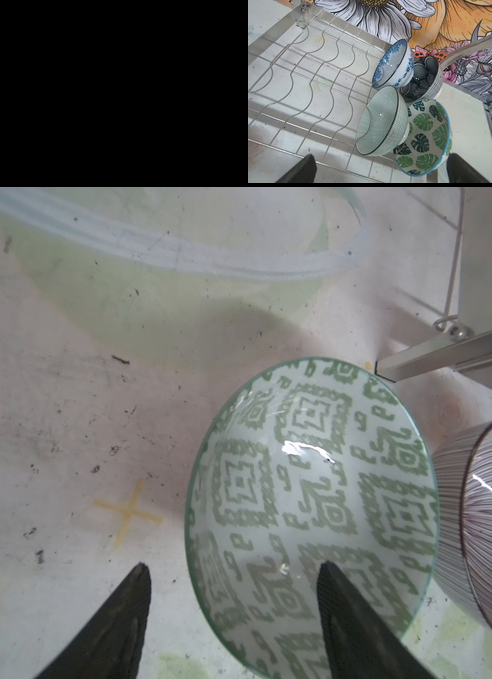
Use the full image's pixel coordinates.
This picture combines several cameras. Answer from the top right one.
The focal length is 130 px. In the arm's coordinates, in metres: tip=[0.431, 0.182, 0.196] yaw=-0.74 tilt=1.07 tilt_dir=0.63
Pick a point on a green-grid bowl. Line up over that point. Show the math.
Green-grid bowl: pixel (382, 122)
Going straight down, the gripper lands at: (345, 171)
Error right in the image ≈ 0.053 m
Error up in the image ≈ 0.074 m
Image right, in the arm's axes = (cos(yaw), sin(yaw)) = (cos(-0.74), sin(-0.74)) = (0.738, -0.674)
Image up, in the arm's axes = (-sin(yaw), cos(yaw)) = (0.674, 0.738)
Move = error right × image right + error up × image up = 0.053 × (0.738, -0.674) + 0.074 × (0.674, 0.738) = (0.089, 0.019) m
New position = tip + move = (0.431, 0.182) + (0.089, 0.019) = (0.520, 0.201) m
Distance to move = √(0.089² + 0.019²) = 0.091 m
Lined up to begin with (within 0.02 m)? 0.091 ≥ 0.02, so no
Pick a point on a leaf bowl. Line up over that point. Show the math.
Leaf bowl: pixel (425, 136)
Going straight down, the gripper lands at: (345, 171)
Error right in the image ≈ 0.142 m
Error up in the image ≈ 0.055 m
Image right, in the arm's axes = (cos(yaw), sin(yaw)) = (cos(-0.74), sin(-0.74)) = (0.738, -0.674)
Image up, in the arm's axes = (-sin(yaw), cos(yaw)) = (0.674, 0.738)
Move = error right × image right + error up × image up = 0.142 × (0.738, -0.674) + 0.055 × (0.674, 0.738) = (0.142, -0.055) m
New position = tip + move = (0.431, 0.182) + (0.142, -0.055) = (0.573, 0.127) m
Distance to move = √(0.142² + (-0.055)²) = 0.152 m
Lined up to begin with (within 0.02 m)? 0.152 ≥ 0.02, so no
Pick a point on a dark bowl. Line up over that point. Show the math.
Dark bowl: pixel (423, 78)
Going straight down, the gripper lands at: (345, 171)
Error right in the image ≈ 0.167 m
Error up in the image ≈ 0.193 m
Image right, in the arm's axes = (cos(yaw), sin(yaw)) = (cos(-0.74), sin(-0.74)) = (0.738, -0.674)
Image up, in the arm's axes = (-sin(yaw), cos(yaw)) = (0.674, 0.738)
Move = error right × image right + error up × image up = 0.167 × (0.738, -0.674) + 0.193 × (0.674, 0.738) = (0.253, 0.030) m
New position = tip + move = (0.431, 0.182) + (0.253, 0.030) = (0.684, 0.212) m
Distance to move = √(0.253² + 0.030²) = 0.255 m
Lined up to begin with (within 0.02 m)? 0.255 ≥ 0.02, so no
